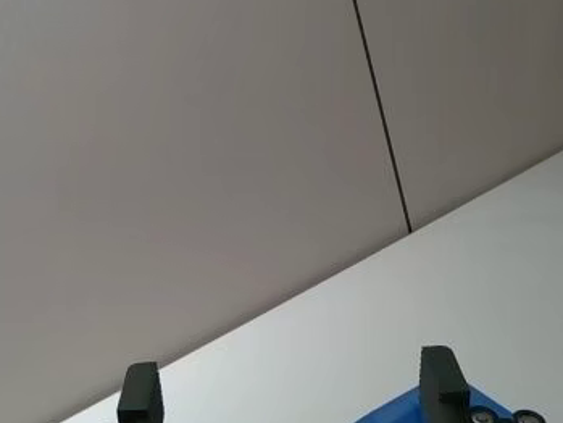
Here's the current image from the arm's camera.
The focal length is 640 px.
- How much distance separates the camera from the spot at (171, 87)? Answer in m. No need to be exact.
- approximately 0.52m
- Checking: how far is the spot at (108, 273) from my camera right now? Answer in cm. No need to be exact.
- approximately 53cm
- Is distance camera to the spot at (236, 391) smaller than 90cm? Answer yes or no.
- yes
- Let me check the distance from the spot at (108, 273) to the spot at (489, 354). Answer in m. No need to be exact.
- approximately 0.30m
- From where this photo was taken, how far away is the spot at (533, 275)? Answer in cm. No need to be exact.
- approximately 54cm
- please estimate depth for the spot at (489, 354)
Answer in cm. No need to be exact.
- approximately 47cm
